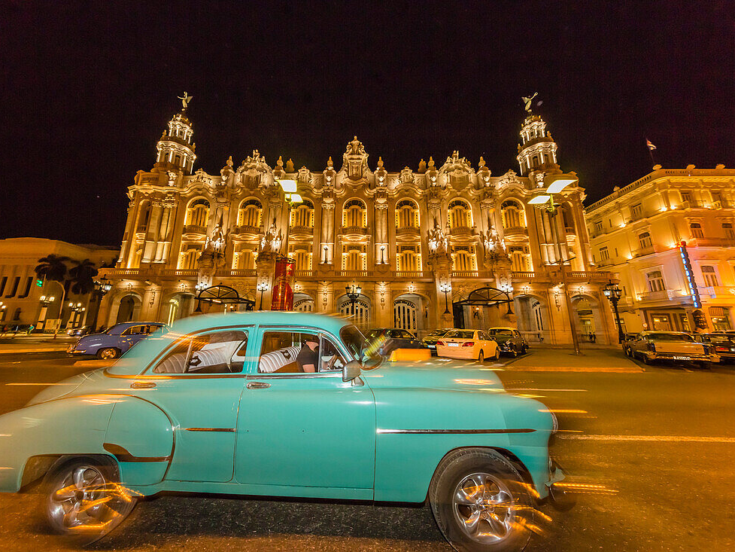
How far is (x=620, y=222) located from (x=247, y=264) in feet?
138

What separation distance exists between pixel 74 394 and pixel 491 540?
12.0 ft

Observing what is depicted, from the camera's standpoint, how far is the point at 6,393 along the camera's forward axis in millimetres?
5850

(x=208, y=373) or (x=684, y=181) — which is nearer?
(x=208, y=373)

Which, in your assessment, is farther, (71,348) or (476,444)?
(71,348)

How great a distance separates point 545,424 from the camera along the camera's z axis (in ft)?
8.15

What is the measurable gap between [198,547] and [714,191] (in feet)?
157

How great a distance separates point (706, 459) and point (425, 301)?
2263cm

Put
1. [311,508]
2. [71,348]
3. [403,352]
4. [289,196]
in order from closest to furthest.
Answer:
[311,508] → [403,352] → [71,348] → [289,196]

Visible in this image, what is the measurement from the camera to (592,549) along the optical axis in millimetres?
2245

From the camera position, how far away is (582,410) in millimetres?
6019

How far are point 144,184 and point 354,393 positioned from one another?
36.7 metres

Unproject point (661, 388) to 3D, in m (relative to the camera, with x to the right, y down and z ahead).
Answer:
(8.11, 3.11, 8.30)

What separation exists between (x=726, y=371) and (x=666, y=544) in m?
15.2

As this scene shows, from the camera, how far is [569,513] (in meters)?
2.71

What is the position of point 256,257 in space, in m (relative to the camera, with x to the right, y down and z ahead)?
(-10.72, -1.81, 26.90)

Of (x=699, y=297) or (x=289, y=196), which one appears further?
(x=699, y=297)

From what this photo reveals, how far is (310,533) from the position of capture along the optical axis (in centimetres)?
234

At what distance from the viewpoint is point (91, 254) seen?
1912 inches

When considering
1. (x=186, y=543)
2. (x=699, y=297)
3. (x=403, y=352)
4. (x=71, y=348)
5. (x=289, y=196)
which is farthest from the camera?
(x=699, y=297)

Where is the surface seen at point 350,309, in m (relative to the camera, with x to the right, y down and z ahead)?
(-1.68, 3.16, 26.72)

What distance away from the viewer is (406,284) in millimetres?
25980

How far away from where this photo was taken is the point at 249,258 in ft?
91.7
